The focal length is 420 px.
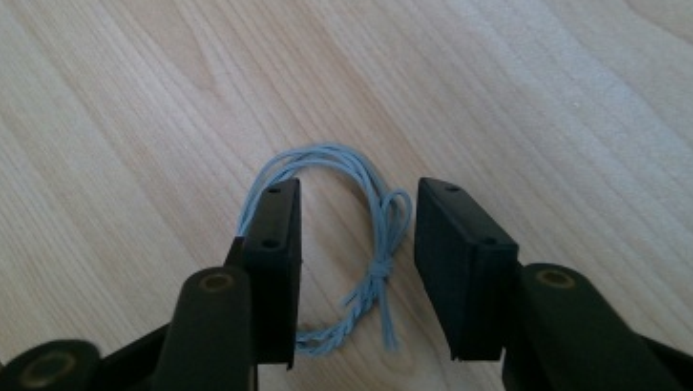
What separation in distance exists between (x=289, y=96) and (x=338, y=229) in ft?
0.141

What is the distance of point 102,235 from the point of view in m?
0.133

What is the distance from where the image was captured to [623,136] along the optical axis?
116 millimetres

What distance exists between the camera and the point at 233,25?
0.125m

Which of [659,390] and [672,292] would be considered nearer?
[659,390]

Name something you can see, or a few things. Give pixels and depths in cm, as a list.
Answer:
- desk [111, 96]: 13.0 cm

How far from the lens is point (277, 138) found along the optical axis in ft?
0.411

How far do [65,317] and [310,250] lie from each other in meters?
0.088

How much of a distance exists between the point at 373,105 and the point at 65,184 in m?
0.105

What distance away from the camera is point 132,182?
0.131m

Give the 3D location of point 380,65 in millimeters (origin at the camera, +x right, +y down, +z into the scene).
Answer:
(10, -38, 121)

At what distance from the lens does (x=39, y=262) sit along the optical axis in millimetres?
136

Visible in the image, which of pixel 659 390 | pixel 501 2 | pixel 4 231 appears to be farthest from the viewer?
pixel 4 231

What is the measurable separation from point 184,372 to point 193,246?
8.6 cm

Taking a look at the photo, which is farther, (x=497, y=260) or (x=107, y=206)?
(x=107, y=206)

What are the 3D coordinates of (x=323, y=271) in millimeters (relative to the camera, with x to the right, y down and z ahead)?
(-7, 23, 126)

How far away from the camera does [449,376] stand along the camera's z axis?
0.125 m

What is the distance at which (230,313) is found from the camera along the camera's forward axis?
60 mm
